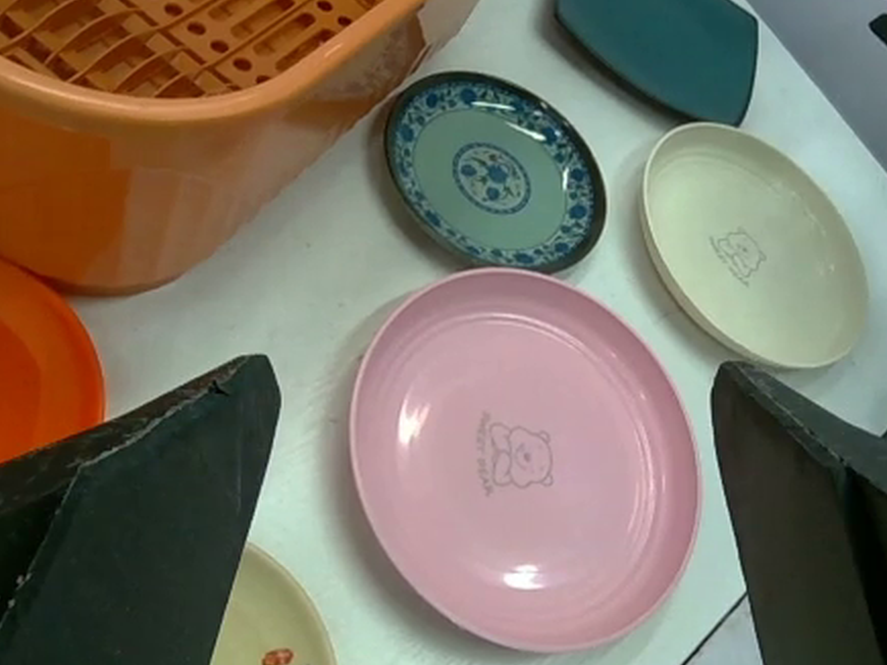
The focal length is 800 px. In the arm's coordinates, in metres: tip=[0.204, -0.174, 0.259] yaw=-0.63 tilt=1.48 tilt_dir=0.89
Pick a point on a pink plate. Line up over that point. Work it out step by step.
Pink plate: pixel (525, 455)
Where the gripper would land: (241, 614)
Error right in the image ~ 0.130 m
Error up in the image ~ 0.093 m
Image right, in the arm's axes = (cos(yaw), sin(yaw)) = (cos(-0.63), sin(-0.63)) = (0.808, -0.589)
Image up, in the arm's axes = (-sin(yaw), cos(yaw)) = (0.589, 0.808)
Move = error right * image right + error up * image up = 0.130 * (0.808, -0.589) + 0.093 * (0.589, 0.808) = (0.160, -0.001) m
New position = tip + move = (0.204, -0.174) + (0.160, -0.001) = (0.364, -0.175) m
Distance to move = sqrt(0.160**2 + (-0.001)**2) = 0.160 m
Already lined up (within 0.02 m)? 0.160 >= 0.02, so no
